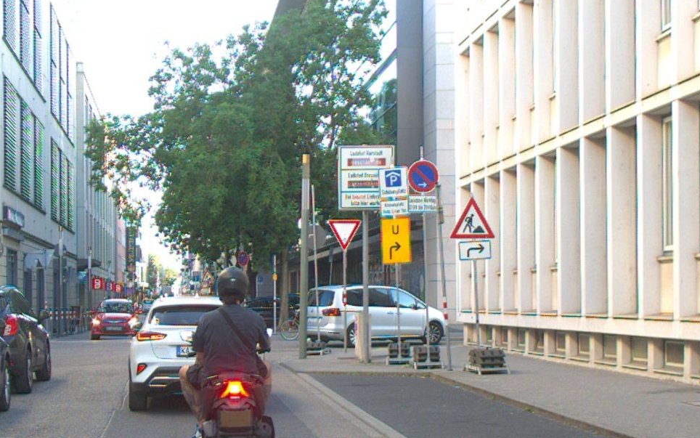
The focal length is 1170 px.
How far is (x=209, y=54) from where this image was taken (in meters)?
45.4

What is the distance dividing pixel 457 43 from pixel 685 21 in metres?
13.5

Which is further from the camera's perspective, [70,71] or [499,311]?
[70,71]

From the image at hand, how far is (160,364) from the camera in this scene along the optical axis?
14.8 metres

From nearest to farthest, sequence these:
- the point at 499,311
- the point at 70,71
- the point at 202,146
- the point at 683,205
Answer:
the point at 683,205, the point at 499,311, the point at 202,146, the point at 70,71

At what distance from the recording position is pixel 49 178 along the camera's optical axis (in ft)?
196

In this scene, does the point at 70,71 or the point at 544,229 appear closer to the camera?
the point at 544,229

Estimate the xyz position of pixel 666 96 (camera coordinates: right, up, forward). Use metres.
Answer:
(4.59, 1.68, 17.65)

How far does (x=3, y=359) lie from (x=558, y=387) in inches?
313

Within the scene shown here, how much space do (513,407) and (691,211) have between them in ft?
12.6

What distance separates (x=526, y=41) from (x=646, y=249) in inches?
308

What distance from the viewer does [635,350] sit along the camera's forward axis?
19622 mm

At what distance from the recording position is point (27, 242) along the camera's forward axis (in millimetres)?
50735

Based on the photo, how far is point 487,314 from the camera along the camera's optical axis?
27518mm

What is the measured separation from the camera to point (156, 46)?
1913 inches

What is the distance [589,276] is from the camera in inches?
828

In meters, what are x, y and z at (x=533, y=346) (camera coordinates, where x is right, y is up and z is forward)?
(3.82, -2.55, 24.78)

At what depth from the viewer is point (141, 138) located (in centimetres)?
4678

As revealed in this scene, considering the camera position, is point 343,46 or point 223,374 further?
point 343,46

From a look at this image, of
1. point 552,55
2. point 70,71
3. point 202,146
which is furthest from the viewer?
point 70,71

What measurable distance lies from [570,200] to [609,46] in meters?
3.30

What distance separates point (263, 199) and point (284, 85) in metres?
4.22

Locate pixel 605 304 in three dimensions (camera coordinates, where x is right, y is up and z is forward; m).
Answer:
(4.46, -1.44, 20.96)
